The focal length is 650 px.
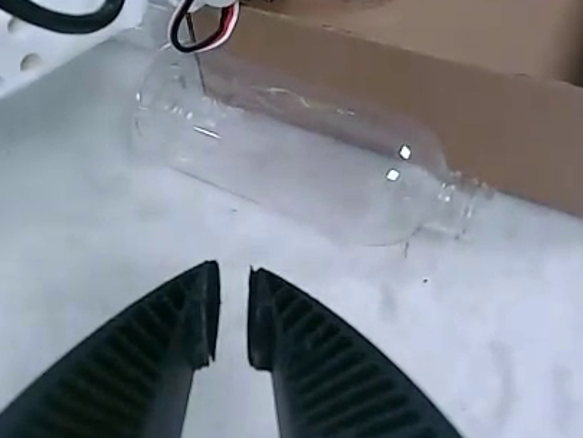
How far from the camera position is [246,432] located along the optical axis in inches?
7.01

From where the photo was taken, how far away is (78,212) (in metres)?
0.218

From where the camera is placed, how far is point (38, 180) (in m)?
0.226

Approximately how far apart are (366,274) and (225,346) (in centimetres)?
4.9

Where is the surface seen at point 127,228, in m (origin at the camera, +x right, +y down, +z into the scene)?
(-0.055, 0.003, 0.215)

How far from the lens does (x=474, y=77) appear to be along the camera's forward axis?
0.180m

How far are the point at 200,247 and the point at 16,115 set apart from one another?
9.5 centimetres

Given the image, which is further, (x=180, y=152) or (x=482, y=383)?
(x=180, y=152)

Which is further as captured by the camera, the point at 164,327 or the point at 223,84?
the point at 223,84

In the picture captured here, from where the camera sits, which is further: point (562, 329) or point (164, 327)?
point (562, 329)

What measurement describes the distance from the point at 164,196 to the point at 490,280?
10.9cm

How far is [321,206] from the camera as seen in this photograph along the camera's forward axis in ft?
0.712

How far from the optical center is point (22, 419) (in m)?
0.091

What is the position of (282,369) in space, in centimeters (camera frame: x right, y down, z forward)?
(-0.2, 2.6, 11.2)

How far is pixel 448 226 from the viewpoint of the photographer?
211 millimetres

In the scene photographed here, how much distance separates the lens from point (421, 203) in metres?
0.216

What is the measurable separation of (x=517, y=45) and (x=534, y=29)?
0.012 metres

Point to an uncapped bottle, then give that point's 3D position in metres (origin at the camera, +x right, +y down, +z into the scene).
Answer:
(294, 154), at (0.001, -0.023, 0.229)
